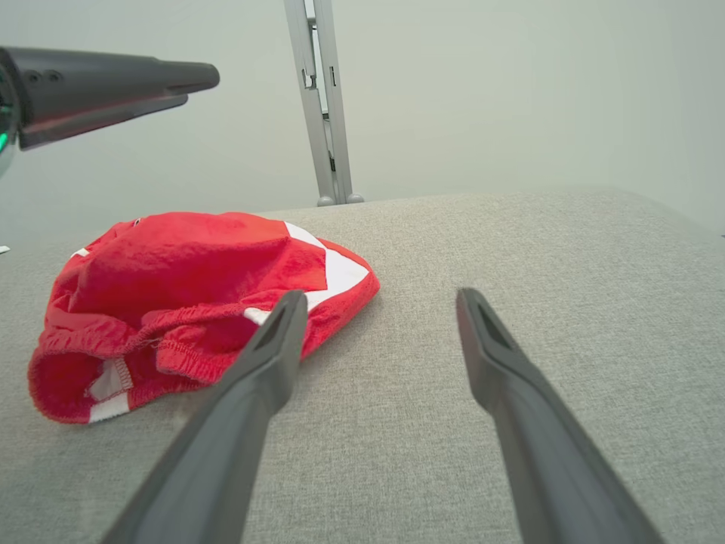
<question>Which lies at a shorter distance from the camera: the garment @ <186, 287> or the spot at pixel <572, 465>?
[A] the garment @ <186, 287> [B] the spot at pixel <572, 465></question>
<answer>B</answer>
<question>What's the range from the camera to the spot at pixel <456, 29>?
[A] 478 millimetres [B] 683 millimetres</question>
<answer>B</answer>
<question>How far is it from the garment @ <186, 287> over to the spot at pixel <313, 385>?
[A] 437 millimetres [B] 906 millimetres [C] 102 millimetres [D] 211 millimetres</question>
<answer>C</answer>
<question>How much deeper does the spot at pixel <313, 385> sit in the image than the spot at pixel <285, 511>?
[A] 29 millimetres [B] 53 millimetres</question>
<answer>B</answer>
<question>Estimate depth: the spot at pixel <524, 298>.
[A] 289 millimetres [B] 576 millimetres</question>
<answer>A</answer>
